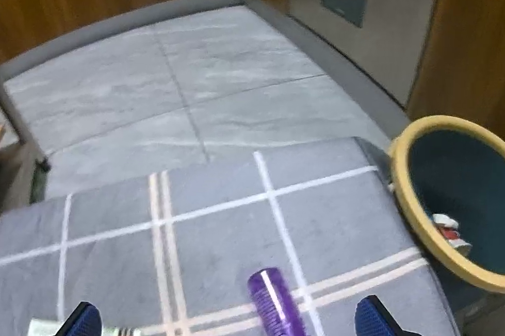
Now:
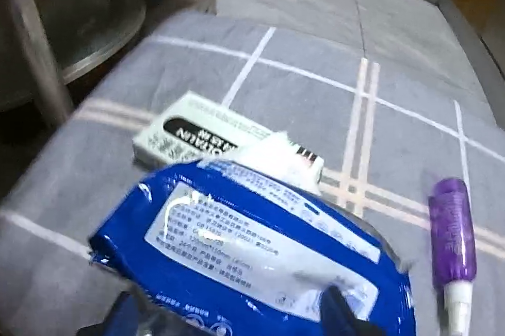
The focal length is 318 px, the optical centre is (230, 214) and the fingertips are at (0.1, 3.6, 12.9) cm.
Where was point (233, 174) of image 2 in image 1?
out of view
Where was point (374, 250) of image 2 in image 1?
out of view
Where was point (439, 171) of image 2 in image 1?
[256, 256]
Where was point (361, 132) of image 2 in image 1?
[168, 268]
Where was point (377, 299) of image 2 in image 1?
out of view
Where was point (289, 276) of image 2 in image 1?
out of view
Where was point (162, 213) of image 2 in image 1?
out of view
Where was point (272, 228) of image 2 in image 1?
out of view
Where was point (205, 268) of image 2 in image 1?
out of view
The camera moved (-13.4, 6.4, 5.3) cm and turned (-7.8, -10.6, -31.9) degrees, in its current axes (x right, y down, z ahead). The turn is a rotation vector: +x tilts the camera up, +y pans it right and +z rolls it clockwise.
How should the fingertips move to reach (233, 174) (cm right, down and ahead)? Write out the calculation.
In image 1: out of view, so can't triangulate
Depth by eye ~ 16.8 cm
Right of the camera = (x - centre x) * depth / focal length = (233 - 230) * 16.8 / 318 = 0.2 cm
Down from the camera = (y - centre y) * depth / focal length = (174 - 214) * 16.8 / 318 = -2.1 cm
From the fingertips = (right, down, depth) - fingertips = (0.2, -2.1, 16.8) - (0.1, 3.6, 12.9) = (0.1, -5.7, 3.9) cm
Between the fingers? no
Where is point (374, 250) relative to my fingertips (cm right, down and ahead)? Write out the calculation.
In image 1: out of view, so can't triangulate
Depth by eye ~ 17.3 cm
Right of the camera ~ 8.5 cm
Down from the camera ~ 2.1 cm
From the fingertips = (right, down, depth) - fingertips = (8.5, 2.1, 17.3) - (0.1, 3.6, 12.9) = (8.4, -1.5, 4.4) cm
Between the fingers? no
